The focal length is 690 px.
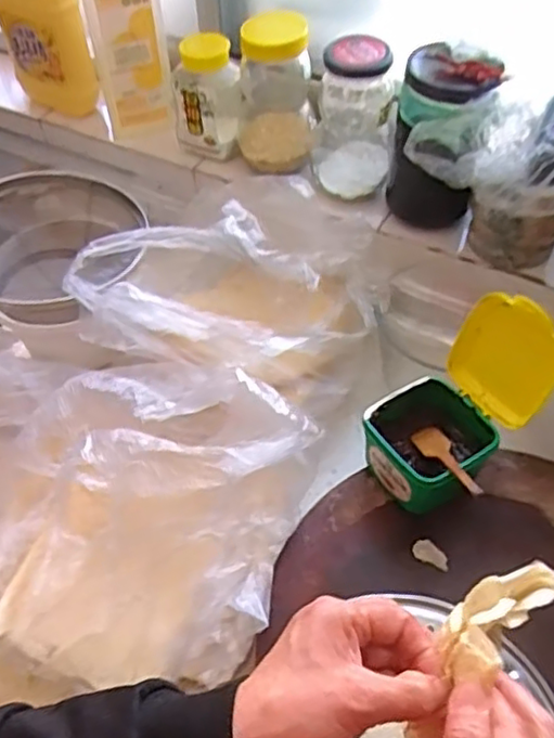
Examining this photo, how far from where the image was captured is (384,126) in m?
0.773

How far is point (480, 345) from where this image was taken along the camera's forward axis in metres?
0.637

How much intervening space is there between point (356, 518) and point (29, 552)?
11.77 inches

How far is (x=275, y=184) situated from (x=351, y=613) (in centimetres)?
55.1

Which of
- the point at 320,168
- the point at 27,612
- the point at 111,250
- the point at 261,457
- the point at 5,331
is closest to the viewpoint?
the point at 261,457

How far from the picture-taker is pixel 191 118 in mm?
849

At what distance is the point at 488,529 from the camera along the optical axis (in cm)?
63.2

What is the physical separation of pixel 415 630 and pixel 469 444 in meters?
0.316

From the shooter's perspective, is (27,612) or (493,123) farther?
(493,123)

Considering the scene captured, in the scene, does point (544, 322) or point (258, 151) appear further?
point (258, 151)

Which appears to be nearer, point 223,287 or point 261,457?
point 261,457

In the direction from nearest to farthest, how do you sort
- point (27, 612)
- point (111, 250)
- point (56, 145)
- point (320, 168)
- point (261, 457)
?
point (261, 457), point (27, 612), point (111, 250), point (320, 168), point (56, 145)

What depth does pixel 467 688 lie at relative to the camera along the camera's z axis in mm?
325

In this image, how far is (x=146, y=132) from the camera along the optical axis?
915mm

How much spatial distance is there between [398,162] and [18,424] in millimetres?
500

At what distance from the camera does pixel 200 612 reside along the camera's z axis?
53.5cm

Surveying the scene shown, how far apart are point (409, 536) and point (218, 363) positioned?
0.781 ft

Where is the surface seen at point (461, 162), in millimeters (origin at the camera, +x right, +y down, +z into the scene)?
(177, -199, 672)

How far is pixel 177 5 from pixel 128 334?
3.333 feet

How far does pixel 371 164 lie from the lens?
2.658ft

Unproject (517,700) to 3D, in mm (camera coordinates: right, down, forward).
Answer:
(113, 157, 326)

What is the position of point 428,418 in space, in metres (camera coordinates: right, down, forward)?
(0.144, 0.048, 0.662)

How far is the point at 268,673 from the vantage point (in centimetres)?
32.9
